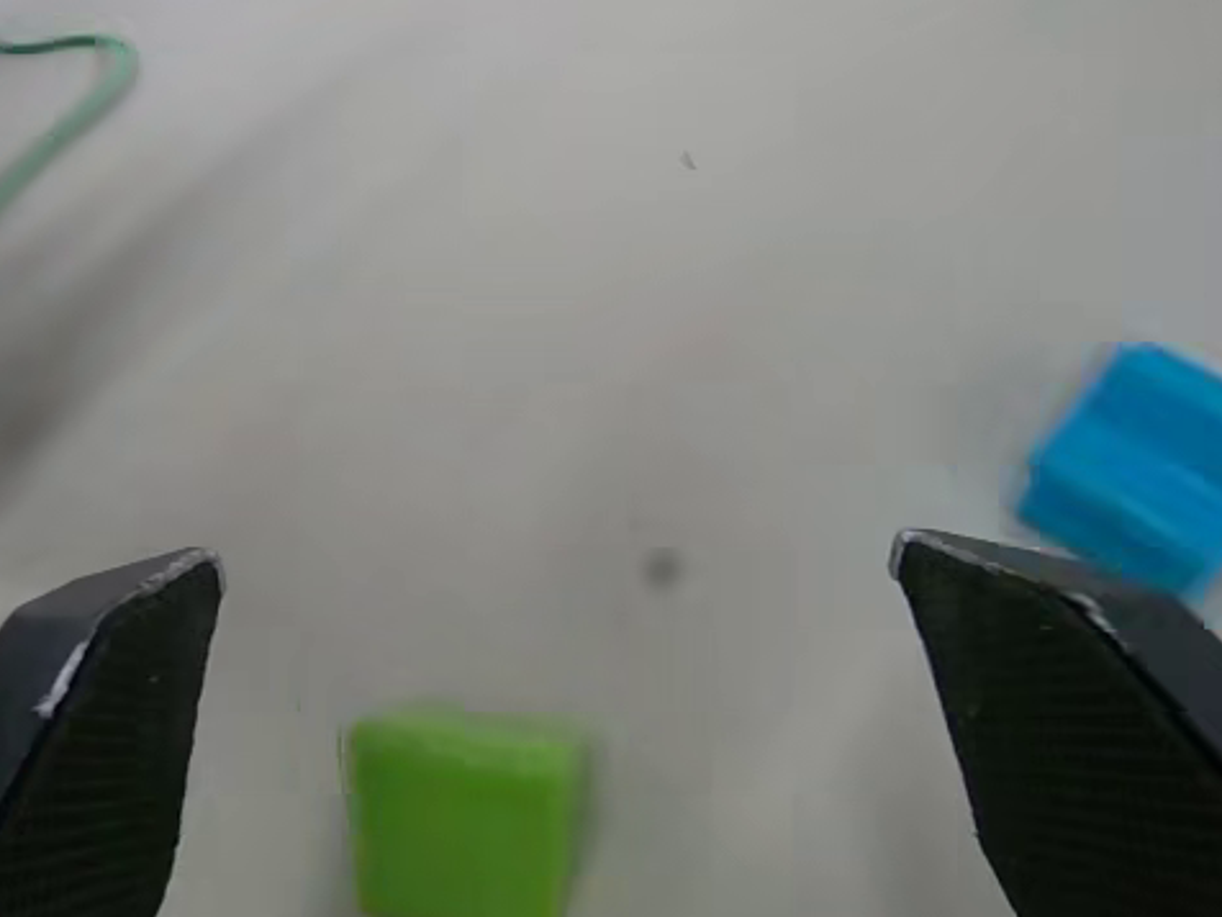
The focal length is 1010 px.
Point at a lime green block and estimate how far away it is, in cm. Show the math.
Pixel: (468, 802)
Endpoints: (354, 805), (577, 837)
Span in pixels = √((577 - 354)² + (837 - 805)²) = 225 px
True span ≈ 2.9 cm
Distance from the camera = focal length · true span / span in pixels = 1010 · 2.9 / 225 = 13.0 cm
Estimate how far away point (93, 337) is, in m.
0.215
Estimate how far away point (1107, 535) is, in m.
0.146
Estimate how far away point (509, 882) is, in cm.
12.8
